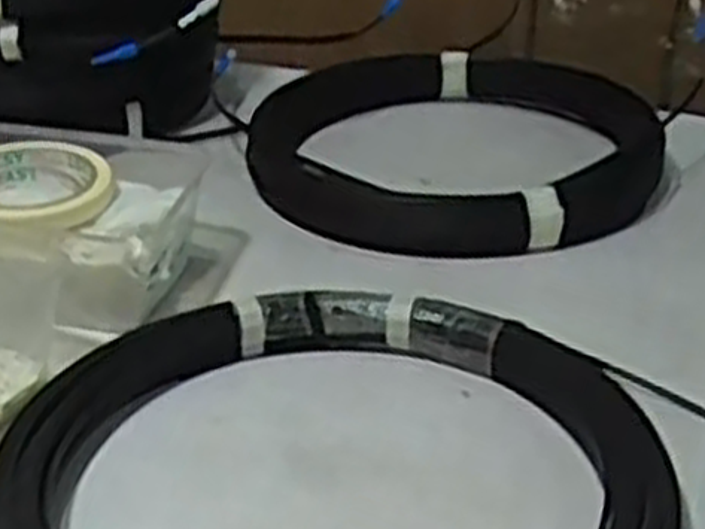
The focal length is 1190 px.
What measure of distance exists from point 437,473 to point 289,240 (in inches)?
10.10

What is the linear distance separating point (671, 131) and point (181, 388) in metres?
0.403

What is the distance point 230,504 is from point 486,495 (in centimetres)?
11.6

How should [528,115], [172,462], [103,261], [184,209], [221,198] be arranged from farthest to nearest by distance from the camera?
[528,115] → [221,198] → [184,209] → [103,261] → [172,462]

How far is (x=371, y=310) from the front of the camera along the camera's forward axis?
63.4 cm

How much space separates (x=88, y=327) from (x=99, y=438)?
94 millimetres

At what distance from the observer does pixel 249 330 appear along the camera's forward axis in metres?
0.632

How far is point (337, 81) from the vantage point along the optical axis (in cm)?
92.9

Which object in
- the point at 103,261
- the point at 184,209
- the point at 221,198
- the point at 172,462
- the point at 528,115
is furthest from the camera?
the point at 528,115

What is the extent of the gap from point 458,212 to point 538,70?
0.744ft

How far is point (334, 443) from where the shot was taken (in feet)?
1.906

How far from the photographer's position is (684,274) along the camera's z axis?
0.727 m

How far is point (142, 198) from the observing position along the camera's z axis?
2.272ft

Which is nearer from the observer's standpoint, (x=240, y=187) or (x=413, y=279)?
(x=413, y=279)

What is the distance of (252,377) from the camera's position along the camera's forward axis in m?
0.624

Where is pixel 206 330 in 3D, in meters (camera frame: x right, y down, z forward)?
(-0.078, 0.035, 0.633)

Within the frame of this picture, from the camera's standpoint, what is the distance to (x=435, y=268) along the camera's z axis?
0.738 m

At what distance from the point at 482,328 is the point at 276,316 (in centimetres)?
10.8

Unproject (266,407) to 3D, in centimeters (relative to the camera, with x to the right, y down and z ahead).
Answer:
(-4.4, 7.2, 60.2)

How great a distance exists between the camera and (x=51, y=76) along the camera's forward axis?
0.804 meters

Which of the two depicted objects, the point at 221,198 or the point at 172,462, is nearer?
the point at 172,462

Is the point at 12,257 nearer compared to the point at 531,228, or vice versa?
the point at 12,257

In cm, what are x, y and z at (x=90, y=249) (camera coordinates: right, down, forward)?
(-14.1, -0.8, 63.4)
